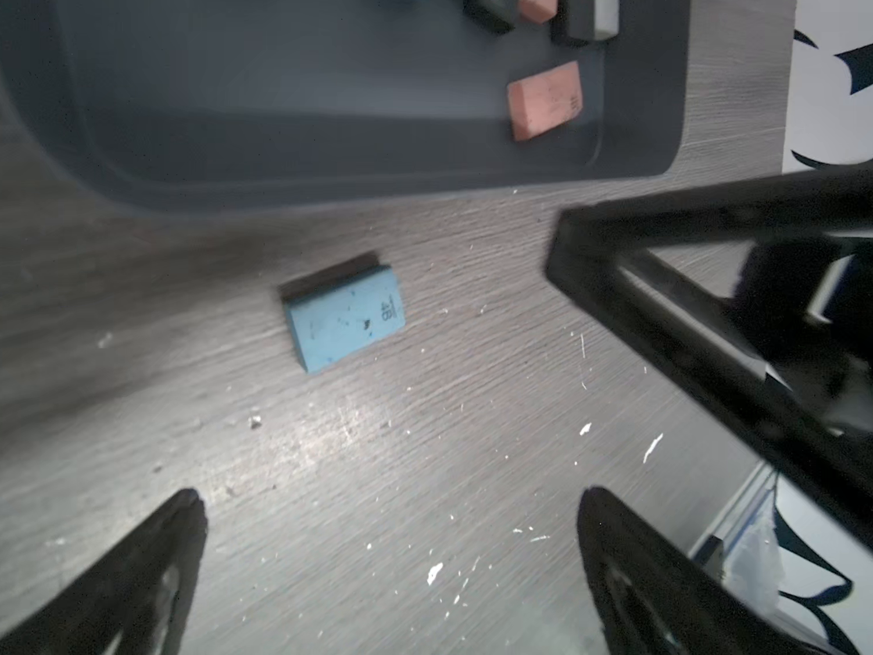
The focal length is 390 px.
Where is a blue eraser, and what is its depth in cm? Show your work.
Pixel: (345, 316)
Opposite edges: (294, 340), (400, 298)
Size in the image = √((400 - 294)² + (340 - 298)²) = 114 px
Actual size ≈ 4.5 cm
Depth = focal length · actual size / size in the image = 390 · 4.5 / 114 = 15.4 cm
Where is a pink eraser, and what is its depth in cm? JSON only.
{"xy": [546, 96], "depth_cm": 18.6}
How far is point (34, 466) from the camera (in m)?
0.108
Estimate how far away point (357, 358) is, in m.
0.161
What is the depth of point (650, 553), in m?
0.071
